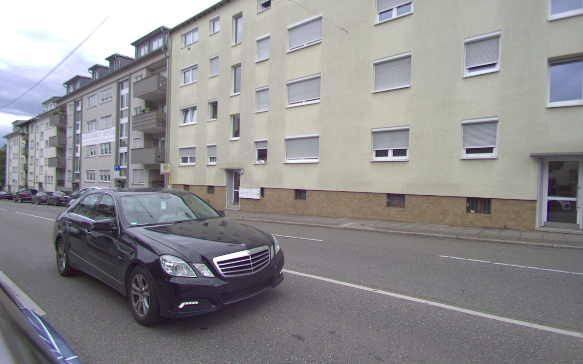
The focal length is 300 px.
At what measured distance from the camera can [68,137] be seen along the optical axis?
39.6 m

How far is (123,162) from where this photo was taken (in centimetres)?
2919

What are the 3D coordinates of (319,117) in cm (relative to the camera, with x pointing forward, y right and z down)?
(1487, 158, -303)

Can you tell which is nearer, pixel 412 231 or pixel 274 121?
pixel 412 231

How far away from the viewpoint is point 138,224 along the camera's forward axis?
625cm

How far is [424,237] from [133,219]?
8084mm

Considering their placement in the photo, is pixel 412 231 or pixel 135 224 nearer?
pixel 135 224

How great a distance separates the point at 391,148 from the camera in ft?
41.8

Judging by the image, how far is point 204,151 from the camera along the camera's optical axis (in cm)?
2074

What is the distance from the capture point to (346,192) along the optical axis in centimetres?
1387

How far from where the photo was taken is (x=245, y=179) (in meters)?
18.1

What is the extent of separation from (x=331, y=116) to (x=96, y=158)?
29763 mm

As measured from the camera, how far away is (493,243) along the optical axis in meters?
8.27

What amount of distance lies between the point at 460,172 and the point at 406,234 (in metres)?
3.27

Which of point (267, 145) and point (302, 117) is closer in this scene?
point (302, 117)

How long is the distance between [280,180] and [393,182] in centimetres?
613

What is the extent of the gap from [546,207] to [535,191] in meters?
0.68

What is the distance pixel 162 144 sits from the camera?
2676 centimetres

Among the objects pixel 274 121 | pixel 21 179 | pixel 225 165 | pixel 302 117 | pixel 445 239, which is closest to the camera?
pixel 445 239

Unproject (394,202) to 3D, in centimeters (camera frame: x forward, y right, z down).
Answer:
(1265, 448, 87)

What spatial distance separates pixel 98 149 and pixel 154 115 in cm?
1400

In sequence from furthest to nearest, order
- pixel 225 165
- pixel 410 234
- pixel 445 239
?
pixel 225 165
pixel 410 234
pixel 445 239

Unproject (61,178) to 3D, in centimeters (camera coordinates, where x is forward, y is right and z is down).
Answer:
(4259, -3172, -38)
